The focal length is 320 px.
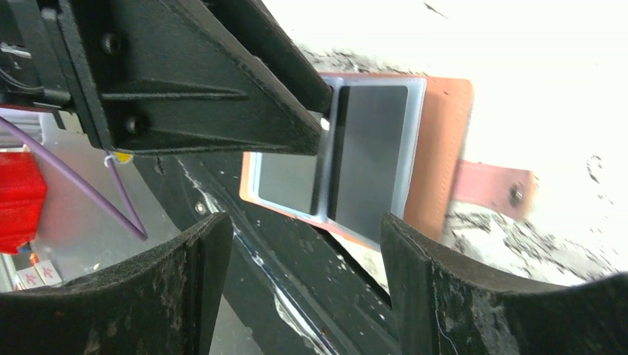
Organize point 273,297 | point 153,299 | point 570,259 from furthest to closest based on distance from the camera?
point 273,297 > point 570,259 > point 153,299

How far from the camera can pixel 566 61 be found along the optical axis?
5.53 inches

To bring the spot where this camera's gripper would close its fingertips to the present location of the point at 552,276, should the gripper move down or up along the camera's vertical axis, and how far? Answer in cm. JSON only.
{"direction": "down", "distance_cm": 2.7}

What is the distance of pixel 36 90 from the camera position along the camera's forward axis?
0.12m

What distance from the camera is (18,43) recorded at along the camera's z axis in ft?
0.39

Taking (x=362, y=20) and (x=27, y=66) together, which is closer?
(x=27, y=66)

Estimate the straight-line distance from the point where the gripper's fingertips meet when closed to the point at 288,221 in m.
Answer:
0.10

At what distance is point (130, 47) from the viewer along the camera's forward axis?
0.11 metres

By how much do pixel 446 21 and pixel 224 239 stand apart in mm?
157

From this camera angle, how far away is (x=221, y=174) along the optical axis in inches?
11.37

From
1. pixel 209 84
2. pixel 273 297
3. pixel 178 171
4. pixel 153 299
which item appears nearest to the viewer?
pixel 153 299

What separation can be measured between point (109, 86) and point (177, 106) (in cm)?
2.3

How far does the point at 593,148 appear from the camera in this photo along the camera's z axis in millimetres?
138

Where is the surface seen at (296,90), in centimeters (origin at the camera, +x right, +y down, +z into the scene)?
(-1.0, -4.5, 16.2)

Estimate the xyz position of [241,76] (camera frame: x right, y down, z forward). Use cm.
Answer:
(-2.6, -3.7, 11.4)

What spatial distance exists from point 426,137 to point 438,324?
0.389ft

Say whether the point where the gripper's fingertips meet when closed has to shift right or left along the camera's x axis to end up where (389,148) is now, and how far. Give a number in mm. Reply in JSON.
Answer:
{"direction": "right", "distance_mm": 45}

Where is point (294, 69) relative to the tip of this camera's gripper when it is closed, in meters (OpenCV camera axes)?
(-0.005, -0.072, 0.006)

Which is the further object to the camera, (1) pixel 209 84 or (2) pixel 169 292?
(1) pixel 209 84

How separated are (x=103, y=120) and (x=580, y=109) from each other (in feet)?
0.64

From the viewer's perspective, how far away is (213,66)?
0.11 metres

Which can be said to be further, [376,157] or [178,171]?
[178,171]

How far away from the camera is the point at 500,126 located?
15.8cm

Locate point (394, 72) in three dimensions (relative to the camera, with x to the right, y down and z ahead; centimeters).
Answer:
(4.6, -6.3, 18.7)

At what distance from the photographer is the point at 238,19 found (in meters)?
0.14

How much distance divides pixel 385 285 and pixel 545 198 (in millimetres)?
101
